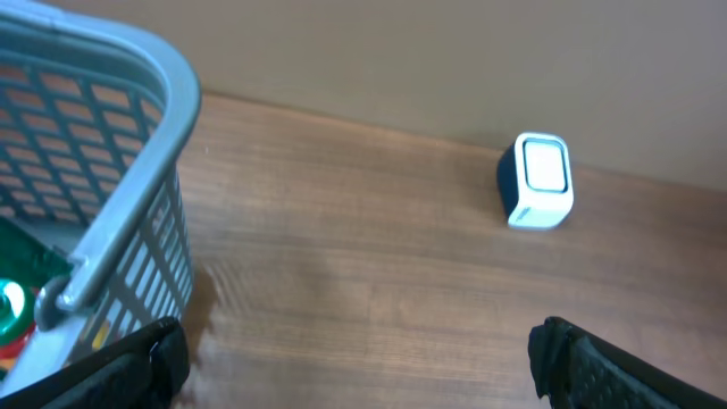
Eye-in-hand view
<question>How far apart are the jaw tips and the round green lid at (18, 322)?</question>
<answer>34.8 centimetres.</answer>
